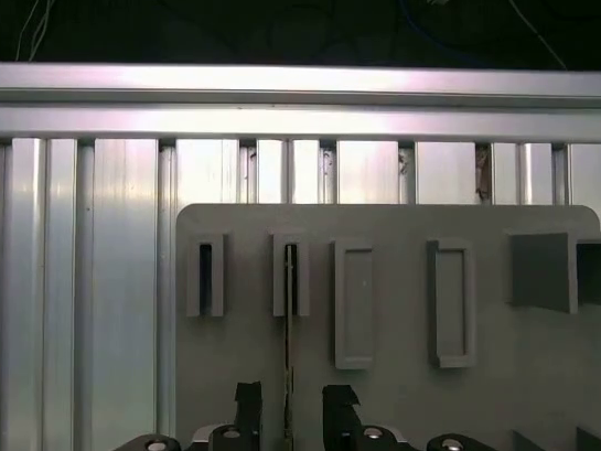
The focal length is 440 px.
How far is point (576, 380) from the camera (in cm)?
21.0
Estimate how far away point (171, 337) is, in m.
0.210
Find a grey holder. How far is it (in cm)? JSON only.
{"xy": [564, 270], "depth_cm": 17.4}
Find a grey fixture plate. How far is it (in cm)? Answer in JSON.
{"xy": [528, 372], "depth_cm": 20.9}
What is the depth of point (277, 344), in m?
0.205
